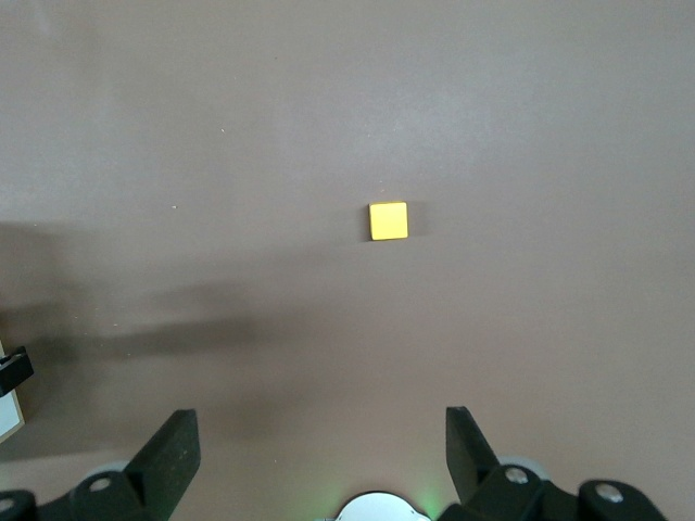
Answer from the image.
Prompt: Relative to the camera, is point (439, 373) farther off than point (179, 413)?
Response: Yes

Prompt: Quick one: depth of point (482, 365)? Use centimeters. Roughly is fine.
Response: 68 cm

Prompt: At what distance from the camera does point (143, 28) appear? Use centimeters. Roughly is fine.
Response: 59 cm

